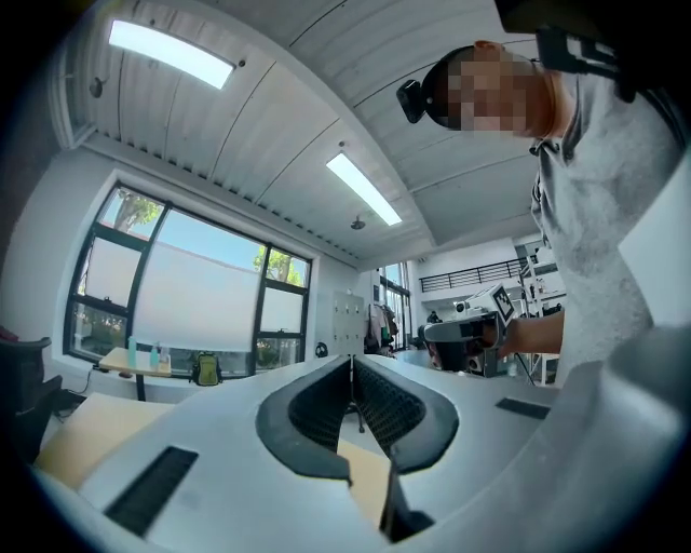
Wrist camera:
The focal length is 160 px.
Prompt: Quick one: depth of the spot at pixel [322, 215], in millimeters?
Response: 2492 millimeters

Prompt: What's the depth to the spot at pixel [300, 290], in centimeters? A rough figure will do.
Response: 306 centimeters

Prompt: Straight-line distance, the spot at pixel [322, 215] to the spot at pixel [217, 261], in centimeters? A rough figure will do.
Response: 176 centimeters

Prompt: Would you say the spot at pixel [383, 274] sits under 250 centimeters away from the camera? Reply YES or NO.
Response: NO

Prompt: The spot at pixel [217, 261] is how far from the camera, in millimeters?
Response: 2029 millimeters

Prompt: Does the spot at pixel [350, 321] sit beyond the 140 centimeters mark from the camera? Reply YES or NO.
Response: YES

